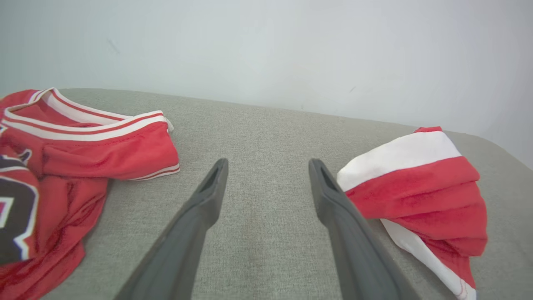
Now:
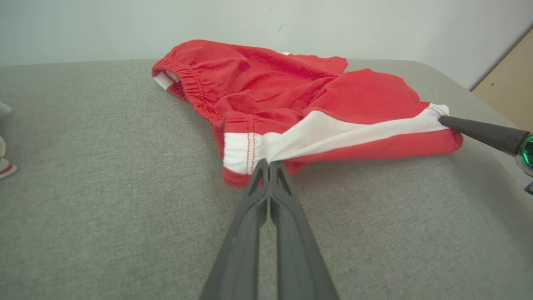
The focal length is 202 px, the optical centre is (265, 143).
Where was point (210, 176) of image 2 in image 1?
[303, 205]
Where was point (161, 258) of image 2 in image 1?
[272, 255]
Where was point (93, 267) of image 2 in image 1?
[228, 248]
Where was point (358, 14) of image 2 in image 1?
[426, 87]
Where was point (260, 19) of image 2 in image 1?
[335, 83]
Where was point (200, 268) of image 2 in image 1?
[297, 270]
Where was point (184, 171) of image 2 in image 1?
[286, 197]
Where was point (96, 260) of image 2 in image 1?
[231, 244]
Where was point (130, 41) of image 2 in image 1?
[232, 87]
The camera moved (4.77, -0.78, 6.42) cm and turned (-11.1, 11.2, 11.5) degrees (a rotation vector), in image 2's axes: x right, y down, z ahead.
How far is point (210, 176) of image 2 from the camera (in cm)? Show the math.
Same point in image 1: (303, 205)
Lens distortion: small
With the camera's turn undone = (303, 205) rotated by (11.1, -11.2, -11.5) degrees = (270, 159)
Parallax in x = 270 - 210 = 60 px
Pixels from centre = 270 - 265 = 5 px
Depth = (focal length * move right - pixels from centre * move ahead) / parallax = (202 * 4.77 - 5 * 6.42) / 60 = (963.54 - 32.1) / 60 = 931.44 / 60 = 15.5 cm
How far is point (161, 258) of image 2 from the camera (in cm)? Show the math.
Same point in image 1: (272, 255)
Lens distortion: small
With the camera's turn undone = (272, 255) rotated by (11.1, -11.2, -11.5) degrees = (250, 209)
Parallax in x = 250 - 161 = 89 px
Pixels from centre = 250 - 265 = -15 px
Depth = (focal length * move right - pixels from centre * move ahead) / parallax = (202 * 4.77 - (-15) * 6.42) / 89 = (963.54 - (-96.3)) / 89 = 1059.84 / 89 = 11.9 cm
